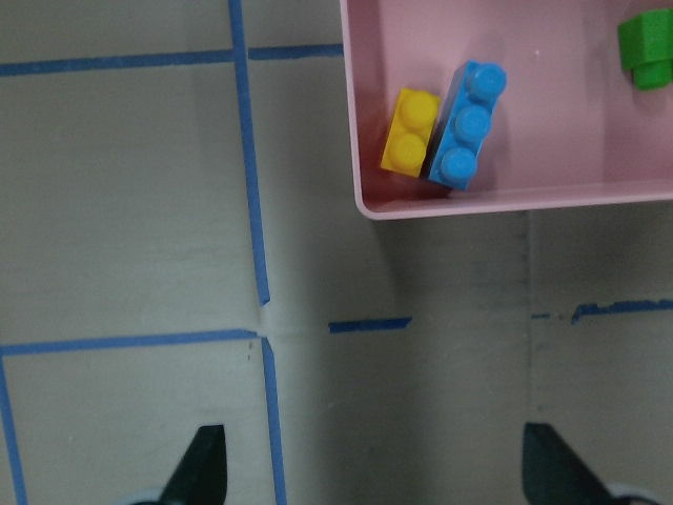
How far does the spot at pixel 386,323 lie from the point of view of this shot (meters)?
Close to 0.44 m.
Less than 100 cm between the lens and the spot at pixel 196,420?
Yep.
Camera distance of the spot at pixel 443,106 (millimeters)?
Around 403 mm.
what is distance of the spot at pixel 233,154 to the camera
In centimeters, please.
Around 41 cm.
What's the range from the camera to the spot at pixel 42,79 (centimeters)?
Estimated at 40 cm.
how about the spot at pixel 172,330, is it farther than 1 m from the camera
Nope.
